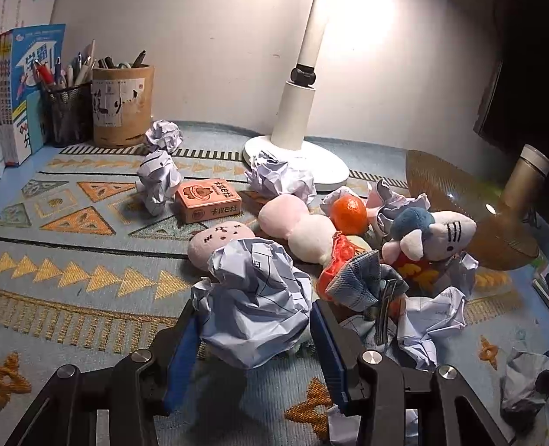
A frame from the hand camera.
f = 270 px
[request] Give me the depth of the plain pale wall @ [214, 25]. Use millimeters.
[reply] Estimated at 325 mm.
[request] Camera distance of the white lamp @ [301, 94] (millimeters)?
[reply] I'd say 342 mm.
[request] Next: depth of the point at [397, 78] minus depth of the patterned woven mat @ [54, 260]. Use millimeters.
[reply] Roughly 252 mm farther from the camera.
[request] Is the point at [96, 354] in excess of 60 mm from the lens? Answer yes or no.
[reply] Yes.
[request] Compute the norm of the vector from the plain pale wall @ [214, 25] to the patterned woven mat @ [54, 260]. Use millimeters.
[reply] About 387 mm.
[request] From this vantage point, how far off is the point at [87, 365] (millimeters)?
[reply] Around 112 mm.
